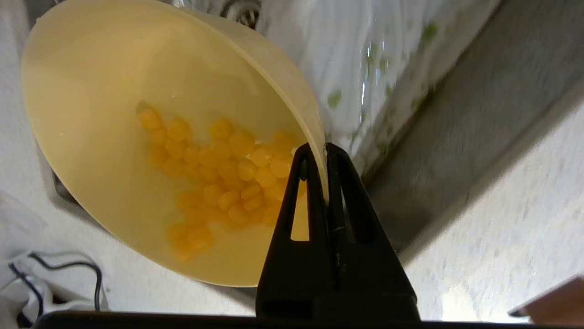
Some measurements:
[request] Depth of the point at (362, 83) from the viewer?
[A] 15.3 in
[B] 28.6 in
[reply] [A] 15.3 in
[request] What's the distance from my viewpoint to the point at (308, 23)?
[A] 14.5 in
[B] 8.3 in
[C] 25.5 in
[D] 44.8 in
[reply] [A] 14.5 in
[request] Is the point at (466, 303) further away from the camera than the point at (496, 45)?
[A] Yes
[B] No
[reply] [B] No
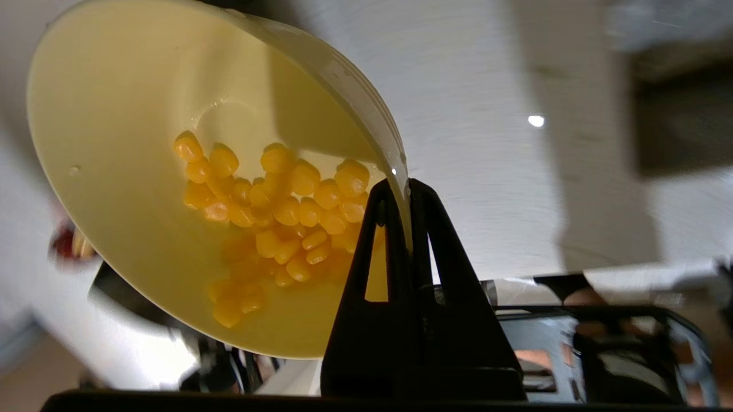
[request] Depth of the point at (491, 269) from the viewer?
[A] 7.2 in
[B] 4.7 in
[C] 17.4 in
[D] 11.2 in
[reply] [C] 17.4 in
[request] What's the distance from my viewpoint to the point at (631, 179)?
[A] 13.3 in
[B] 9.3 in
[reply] [A] 13.3 in
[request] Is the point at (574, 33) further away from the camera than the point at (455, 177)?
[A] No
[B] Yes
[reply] [A] No
